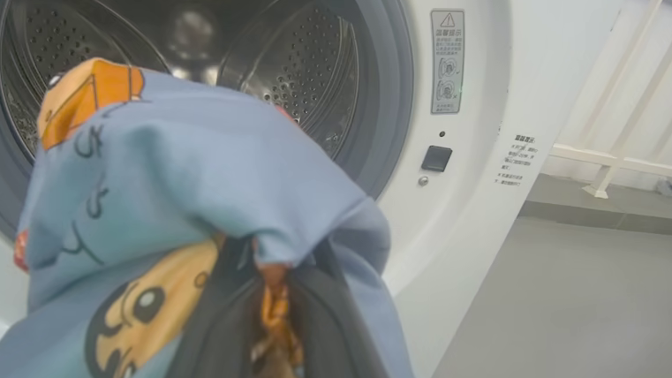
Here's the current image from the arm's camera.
please estimate depth for the spot at (599, 176)

about 5.1 ft

What's the range from the camera to the spot at (517, 54)?

about 1.0 ft

How far is the spot at (603, 199) from me, looking through this camera?

about 5.1 ft

What's the distance to the spot at (610, 97) from the camera position?

about 4.5 ft

How far is the spot at (661, 147) from where the picture was taken?

about 5.1 ft

How far does the camera sit from the spot at (667, 217)?

about 5.1 ft

Checking: how far is the spot at (603, 199) from the spot at (599, 176)?

about 0.3 ft

